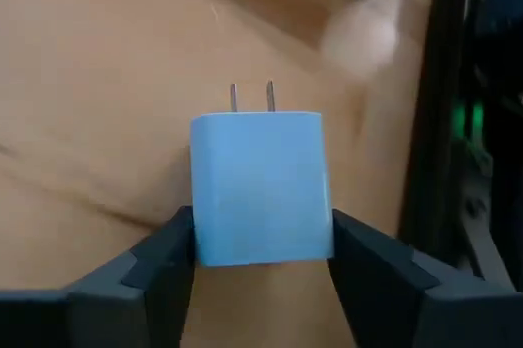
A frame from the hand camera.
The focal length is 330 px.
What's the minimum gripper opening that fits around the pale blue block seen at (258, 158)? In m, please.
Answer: 0.037 m
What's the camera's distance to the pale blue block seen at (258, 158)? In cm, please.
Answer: 8.7 cm
